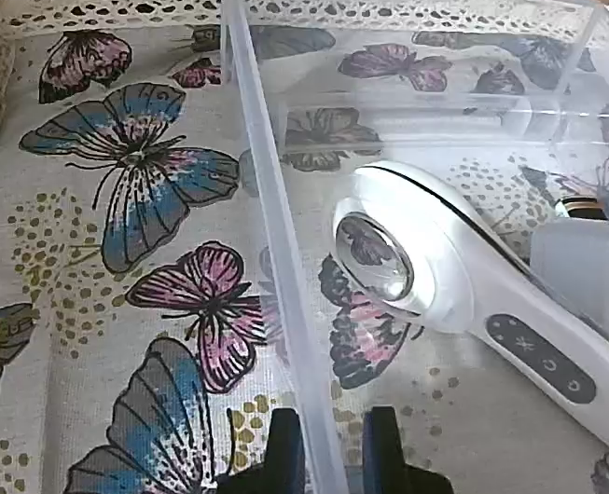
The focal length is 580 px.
- Give me the depth of the point at (x=413, y=48). (Unit: centimetres)
- 21.6 centimeters
- camera to the point at (x=81, y=385) distance pls
(Unit: centimetres)
- 16.7 centimeters
- Need to know if the point at (x=588, y=50) is further from the camera than the point at (x=528, y=126).
- No
